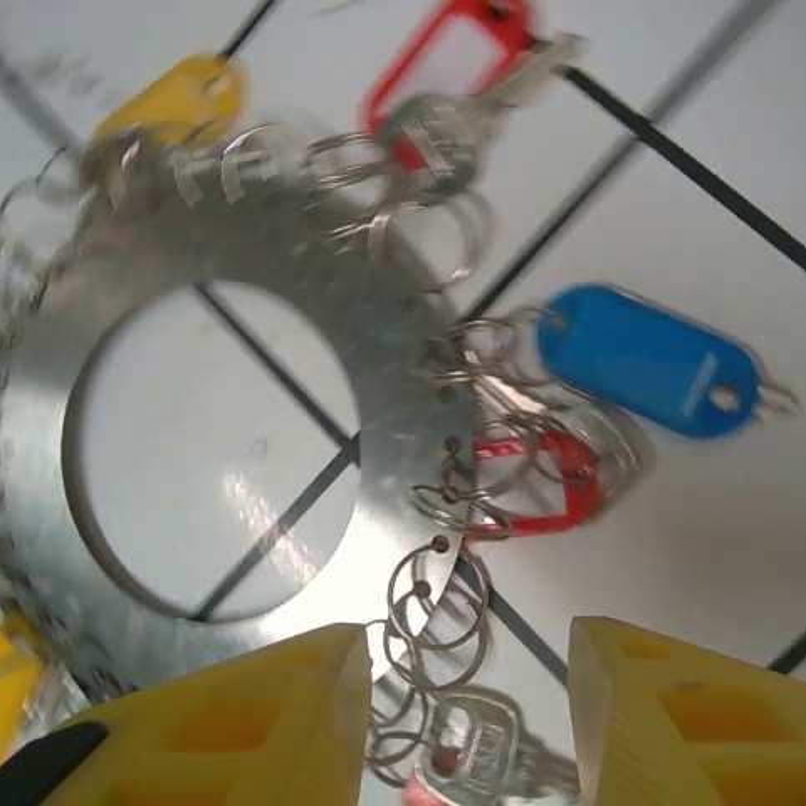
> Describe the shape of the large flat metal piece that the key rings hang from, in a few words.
A flat round ring
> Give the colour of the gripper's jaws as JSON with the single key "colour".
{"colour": "yellow"}
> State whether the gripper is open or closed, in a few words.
It is open
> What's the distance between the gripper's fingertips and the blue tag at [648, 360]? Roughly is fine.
About 8 cm.
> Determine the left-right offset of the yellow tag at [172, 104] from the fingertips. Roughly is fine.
8 cm to the left.
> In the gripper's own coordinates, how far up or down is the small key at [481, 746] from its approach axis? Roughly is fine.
6 cm down.
